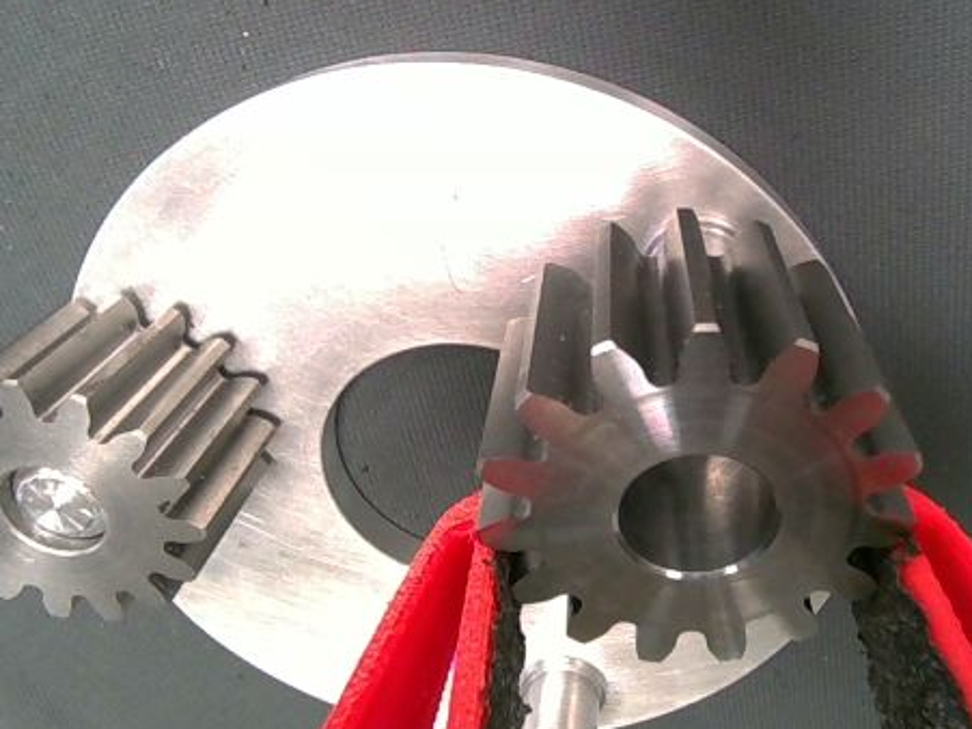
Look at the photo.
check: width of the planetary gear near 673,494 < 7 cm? Yep
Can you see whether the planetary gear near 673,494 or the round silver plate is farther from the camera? round silver plate
